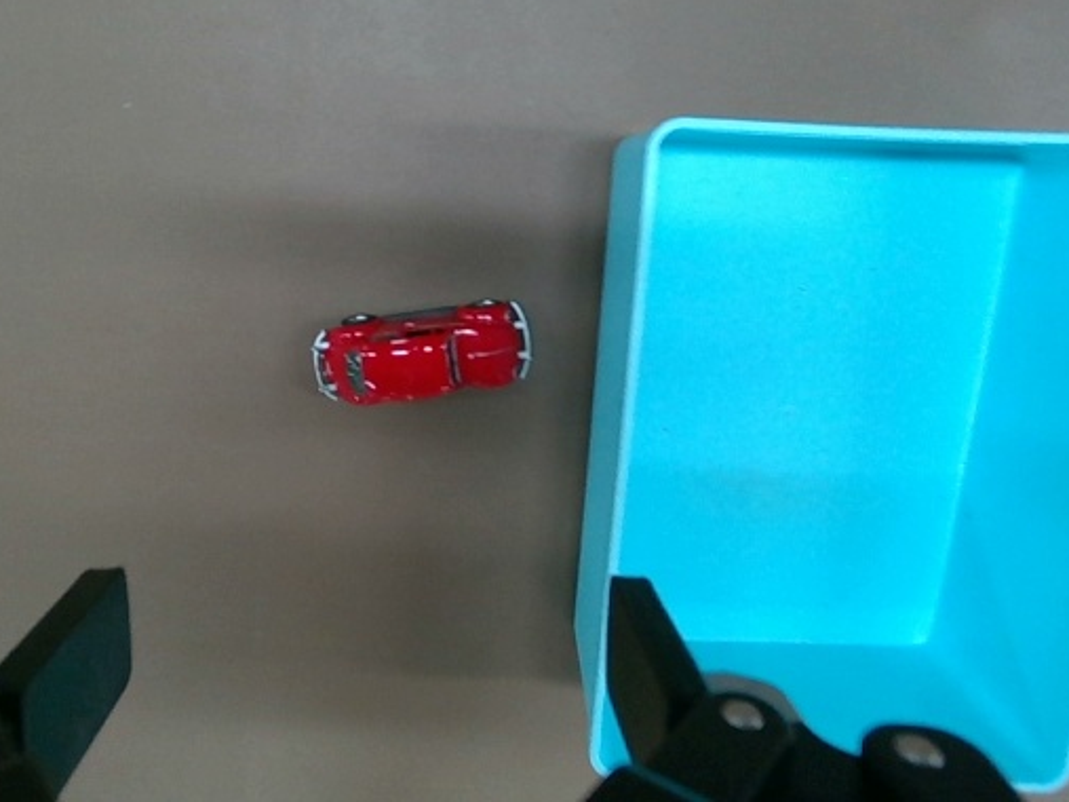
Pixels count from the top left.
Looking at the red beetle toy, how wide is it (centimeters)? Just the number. 4.7
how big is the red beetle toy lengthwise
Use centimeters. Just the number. 11.6
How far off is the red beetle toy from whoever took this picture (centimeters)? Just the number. 42.3
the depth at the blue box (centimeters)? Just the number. 46.8
